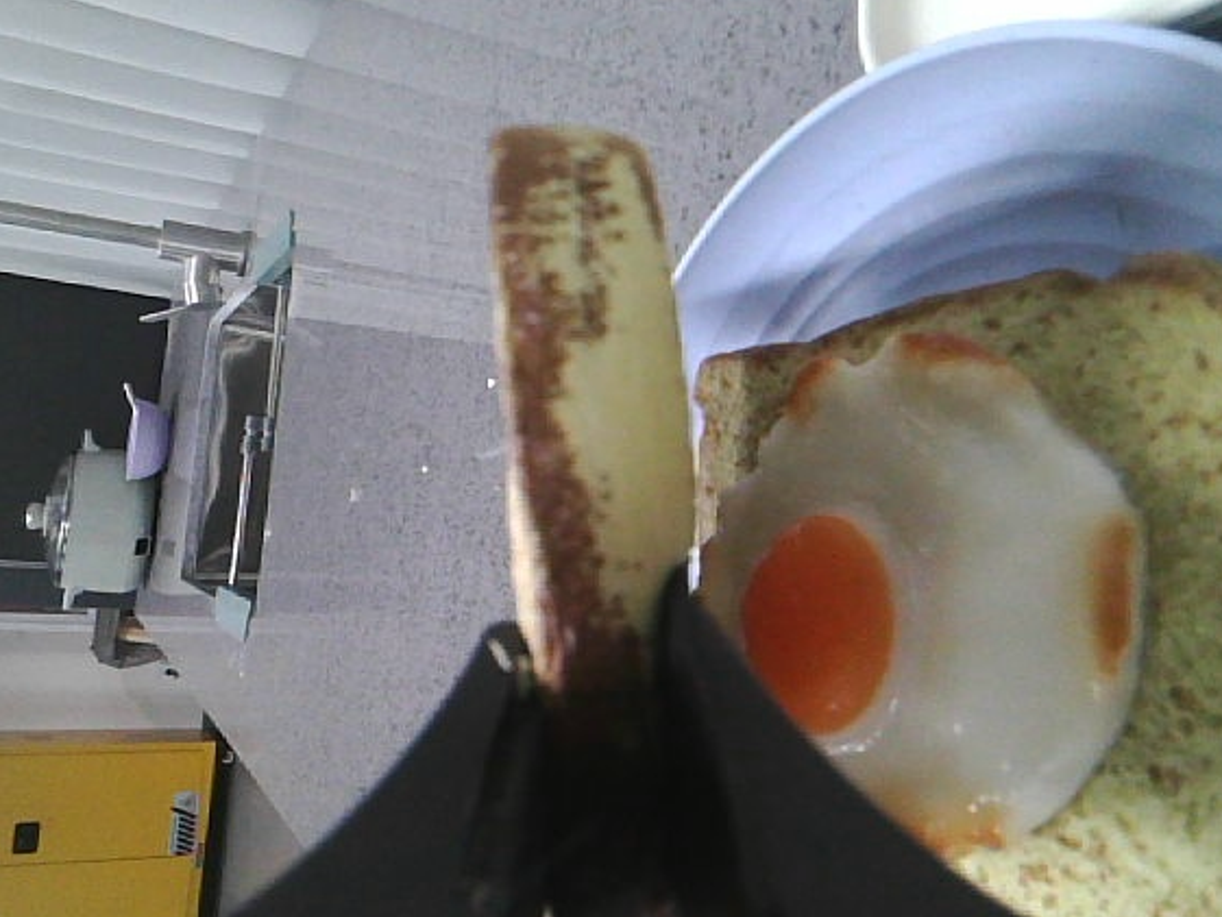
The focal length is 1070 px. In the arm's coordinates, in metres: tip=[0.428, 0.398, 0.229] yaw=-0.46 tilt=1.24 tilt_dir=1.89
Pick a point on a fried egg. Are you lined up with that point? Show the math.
Fried egg: pixel (924, 560)
Spot straight below the gripper: (1104, 719)
Offset right in the picture ≈ -0.024 m
Offset up in the picture ≈ 0.027 m
Picture right, in the arm's axes = (cos(yaw), sin(yaw)) = (cos(-0.46), sin(-0.46)) = (0.896, -0.444)
Picture up, in the arm's axes = (-sin(yaw), cos(yaw)) = (0.444, 0.896)
Move = offset right × picture right + offset up × picture up = -0.024 × (0.896, -0.444) + 0.027 × (0.444, 0.896) = (-0.010, 0.035) m
New position = tip + move = (0.428, 0.398) + (-0.010, 0.035) = (0.418, 0.433) m
Length of the move = √((-0.010)² + 0.035²) = 0.036 m
Lined up (within 0.02 m)? 0.036 ≥ 0.02, so no
